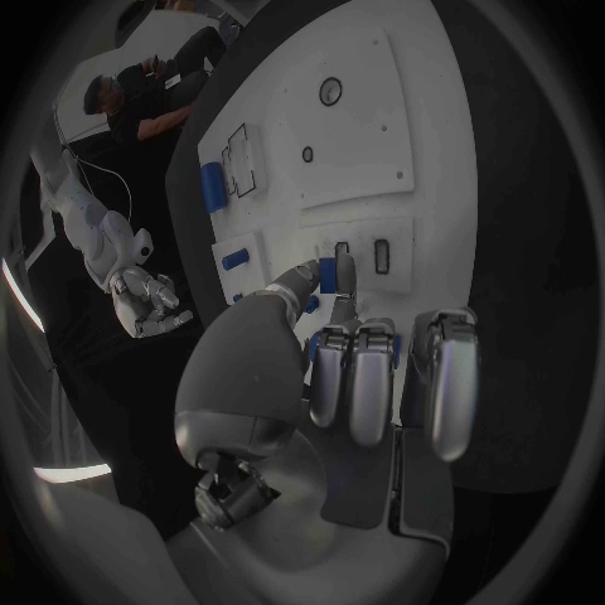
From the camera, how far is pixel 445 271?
0.109m

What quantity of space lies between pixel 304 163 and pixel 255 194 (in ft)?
0.291

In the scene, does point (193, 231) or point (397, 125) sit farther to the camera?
point (193, 231)

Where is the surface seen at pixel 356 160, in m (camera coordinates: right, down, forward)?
(0.040, -0.091, 0.116)

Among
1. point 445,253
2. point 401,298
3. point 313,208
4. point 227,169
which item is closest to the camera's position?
point 445,253

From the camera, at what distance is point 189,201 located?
365 millimetres

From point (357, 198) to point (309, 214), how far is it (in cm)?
5.4

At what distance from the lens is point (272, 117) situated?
0.487 feet

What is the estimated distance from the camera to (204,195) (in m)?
0.226

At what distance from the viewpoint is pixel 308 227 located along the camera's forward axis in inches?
6.61

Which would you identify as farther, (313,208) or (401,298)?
(313,208)

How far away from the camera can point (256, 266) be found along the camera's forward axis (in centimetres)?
23.7

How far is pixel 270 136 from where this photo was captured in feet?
0.525

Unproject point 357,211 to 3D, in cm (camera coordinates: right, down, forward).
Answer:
(4.5, -6.5, 13.9)

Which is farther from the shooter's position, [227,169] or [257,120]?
[227,169]

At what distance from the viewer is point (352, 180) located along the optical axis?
124mm

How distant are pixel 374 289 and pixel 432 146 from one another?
106 mm

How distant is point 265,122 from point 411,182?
0.553 ft

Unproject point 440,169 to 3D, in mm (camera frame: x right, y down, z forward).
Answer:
(97, -77, 86)

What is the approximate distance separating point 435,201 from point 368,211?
55 millimetres

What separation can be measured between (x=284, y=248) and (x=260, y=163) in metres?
0.090

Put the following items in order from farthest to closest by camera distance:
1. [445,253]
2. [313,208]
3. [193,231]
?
[193,231], [313,208], [445,253]

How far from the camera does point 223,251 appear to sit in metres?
0.283
